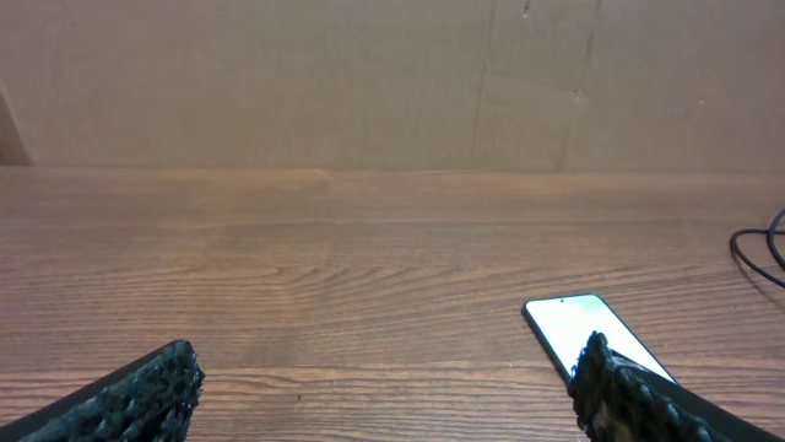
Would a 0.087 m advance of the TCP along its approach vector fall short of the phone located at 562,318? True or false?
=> True
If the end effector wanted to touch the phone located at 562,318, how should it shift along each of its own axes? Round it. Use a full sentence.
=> You'd move 0.14 m to the right, 0.15 m down and 0.20 m forward.
